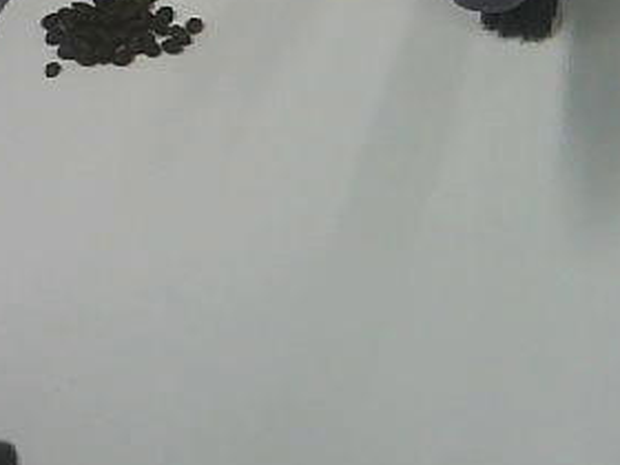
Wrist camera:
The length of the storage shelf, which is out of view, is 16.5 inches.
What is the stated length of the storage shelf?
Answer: The stated length of the storage shelf is 16.5 inches.
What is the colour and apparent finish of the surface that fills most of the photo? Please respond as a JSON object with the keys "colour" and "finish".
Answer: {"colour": "light grey", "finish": "smooth"}
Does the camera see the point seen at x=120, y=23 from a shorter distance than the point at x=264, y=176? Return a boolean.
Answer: false
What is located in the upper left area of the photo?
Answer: A pile of dark beans
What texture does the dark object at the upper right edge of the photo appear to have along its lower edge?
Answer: Its lower edge appears rough and bristly.
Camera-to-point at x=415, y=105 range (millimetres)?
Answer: around 479 millimeters
